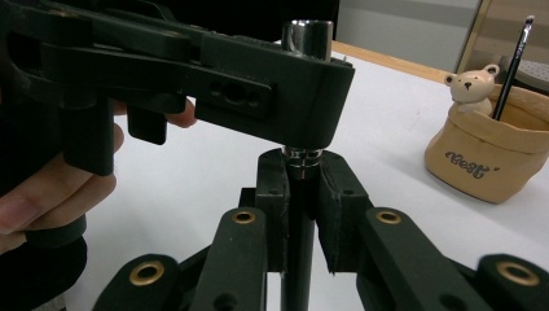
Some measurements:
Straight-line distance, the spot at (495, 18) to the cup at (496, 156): one hundred thirty-one centimetres.
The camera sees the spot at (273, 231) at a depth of eight centimetres.
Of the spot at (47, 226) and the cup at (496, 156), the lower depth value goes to the spot at (47, 226).
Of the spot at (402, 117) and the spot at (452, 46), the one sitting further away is the spot at (452, 46).
